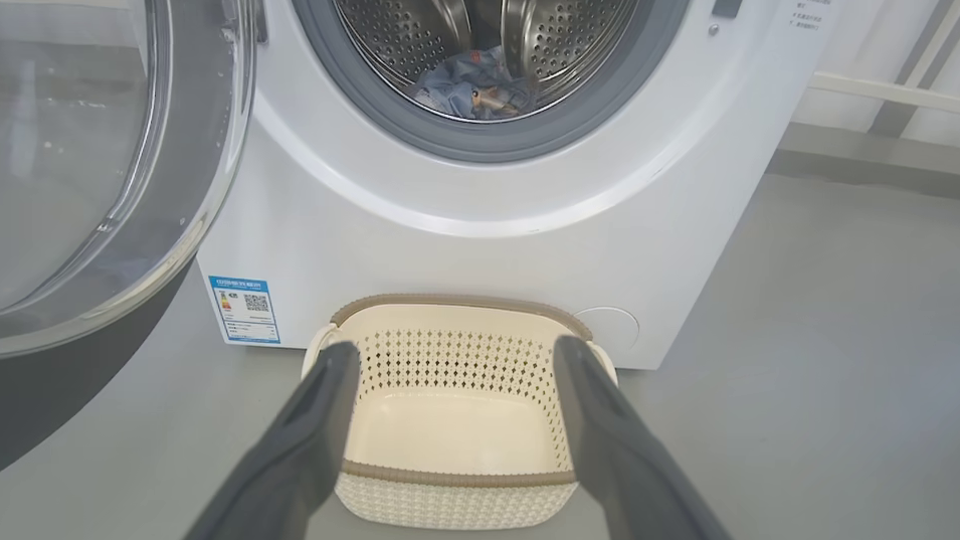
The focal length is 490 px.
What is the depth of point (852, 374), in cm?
68.3
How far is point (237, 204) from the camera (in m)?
0.466
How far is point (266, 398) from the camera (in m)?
0.554
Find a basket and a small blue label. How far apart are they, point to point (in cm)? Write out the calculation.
Basket: at (471, 450), depth ≈ 53.5 cm
Small blue label: at (243, 301), depth ≈ 54.4 cm
Difference in the image plane ≈ 30.0 cm
Depth difference = 54.4 - 53.5 = 0.9 cm
Straight-line distance = sqrt(difference in the image plane^2 + depth difference^2) = sqrt(30.0^2 + 0.9^2) = 30.0 cm
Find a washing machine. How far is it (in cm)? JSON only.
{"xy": [561, 200], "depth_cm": 48.6}
